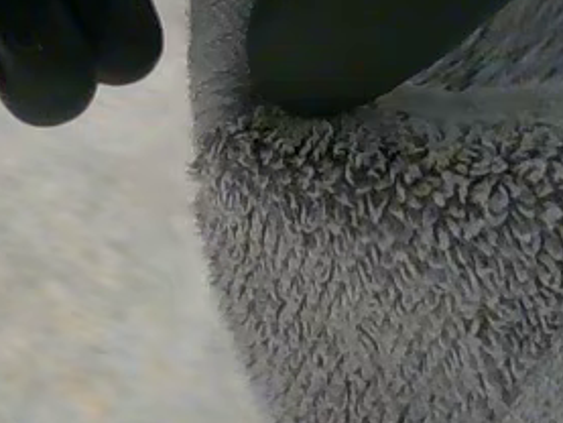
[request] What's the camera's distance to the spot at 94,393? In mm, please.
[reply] Roughly 646 millimeters from the viewpoint.
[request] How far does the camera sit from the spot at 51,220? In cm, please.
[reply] 63.4 centimeters, roughly.
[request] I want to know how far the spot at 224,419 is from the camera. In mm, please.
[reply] Depth: 680 millimeters.
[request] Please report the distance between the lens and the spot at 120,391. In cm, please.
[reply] I'd say 65.3 centimeters.
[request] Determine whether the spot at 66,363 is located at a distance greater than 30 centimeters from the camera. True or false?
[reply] True.
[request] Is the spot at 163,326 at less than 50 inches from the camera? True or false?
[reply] True.
